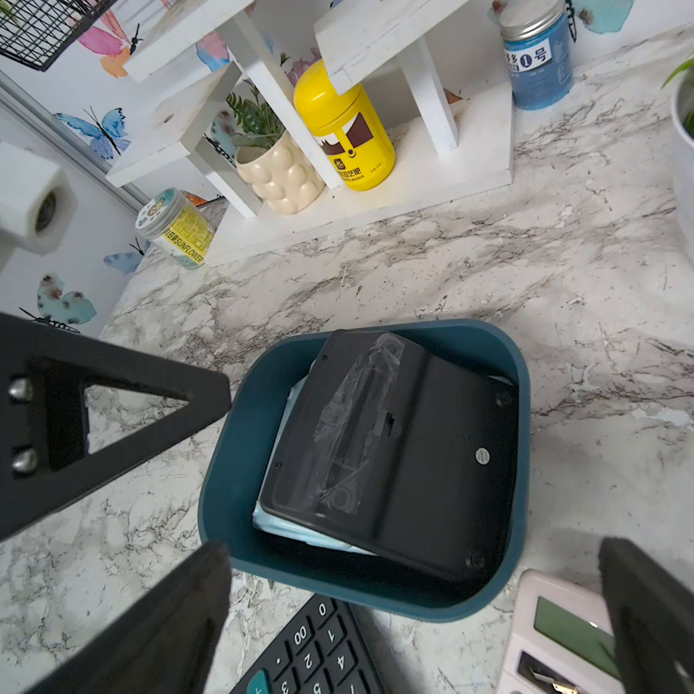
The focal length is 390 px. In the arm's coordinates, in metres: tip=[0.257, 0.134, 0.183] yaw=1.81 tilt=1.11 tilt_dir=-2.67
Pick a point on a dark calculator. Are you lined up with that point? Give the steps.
Dark calculator: pixel (316, 659)
Spot straight below the gripper: (523, 598)
Error right in the picture ≈ -0.143 m
Error up in the picture ≈ -0.029 m
Picture right, in the arm's axes = (cos(yaw), sin(yaw)) = (cos(1.81), sin(1.81)) = (-0.237, 0.972)
Picture up, in the arm's axes = (-sin(yaw), cos(yaw)) = (-0.972, -0.237)
Move = error right · picture right + error up · picture up = -0.143 · (-0.237, 0.972) + (-0.029) · (-0.972, -0.237) = (0.062, -0.132) m
Target = tip + move = (0.257, 0.134) + (0.062, -0.132) = (0.319, 0.002) m
Distance to move = √(0.062² + (-0.132)²) = 0.146 m
Lined up (within 0.02 m)? 0.146 ≥ 0.02, so no
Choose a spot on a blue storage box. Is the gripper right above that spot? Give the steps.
Blue storage box: pixel (362, 582)
Spot straight below the gripper: (523, 598)
Error right in the picture ≈ -0.096 m
Error up in the picture ≈ 0.009 m
Picture right, in the arm's axes = (cos(yaw), sin(yaw)) = (cos(1.81), sin(1.81)) = (-0.237, 0.972)
Picture up, in the arm's axes = (-sin(yaw), cos(yaw)) = (-0.972, -0.237)
Move = error right · picture right + error up · picture up = -0.096 · (-0.237, 0.972) + 0.009 · (-0.972, -0.237) = (0.014, -0.095) m
Target = tip + move = (0.257, 0.134) + (0.014, -0.095) = (0.271, 0.039) m
Distance to move = √(0.014² + (-0.095)²) = 0.096 m
Lined up (within 0.02 m)? 0.096 ≥ 0.02, so no
